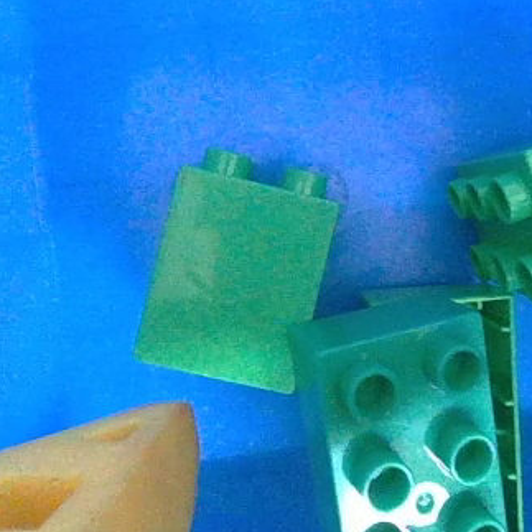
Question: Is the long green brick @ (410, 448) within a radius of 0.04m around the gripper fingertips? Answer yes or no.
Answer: Yes.

